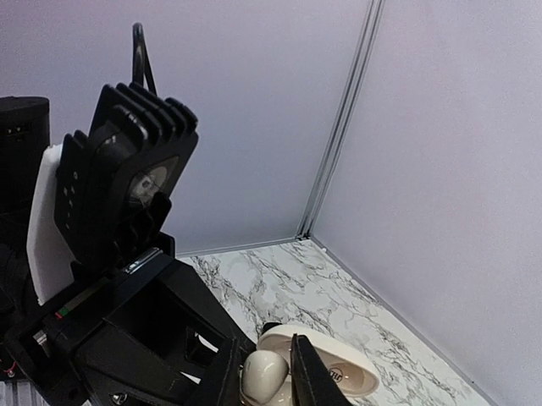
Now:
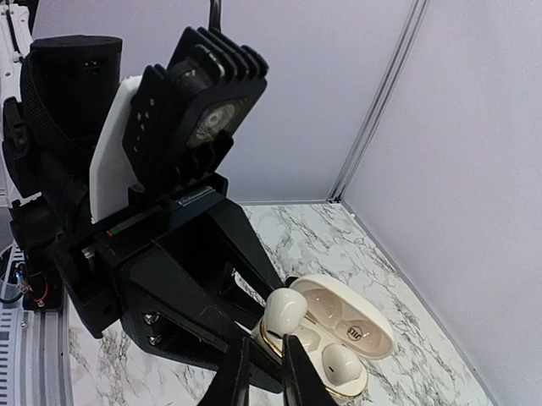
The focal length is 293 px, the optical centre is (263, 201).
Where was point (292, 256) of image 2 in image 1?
[267, 301]
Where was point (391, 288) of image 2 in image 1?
[374, 318]
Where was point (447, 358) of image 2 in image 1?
[443, 377]
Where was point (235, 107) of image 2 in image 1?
[166, 169]
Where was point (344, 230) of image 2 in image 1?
[317, 266]
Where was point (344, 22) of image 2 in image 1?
[295, 55]
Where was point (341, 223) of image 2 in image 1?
[313, 260]
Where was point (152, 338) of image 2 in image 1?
moved
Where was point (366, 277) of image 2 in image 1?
[346, 311]
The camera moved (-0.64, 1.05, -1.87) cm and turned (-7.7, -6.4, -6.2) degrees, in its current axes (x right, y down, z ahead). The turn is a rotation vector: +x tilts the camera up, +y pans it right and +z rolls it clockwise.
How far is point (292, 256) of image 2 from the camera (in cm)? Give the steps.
Match in image 1: (267, 301)
Lens distortion: small
Without the rotation = (267, 301) rotated by (7.7, 6.4, 6.2) degrees = (291, 261)
Parallax in y = 261 − 256 = 5 px, too small to triangulate
Depth by eye ≈ 61.0 cm
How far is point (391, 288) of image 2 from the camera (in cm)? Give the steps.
Match in image 1: (374, 318)
Lens distortion: too large to triangulate
Depth by eye ≈ 61.0 cm
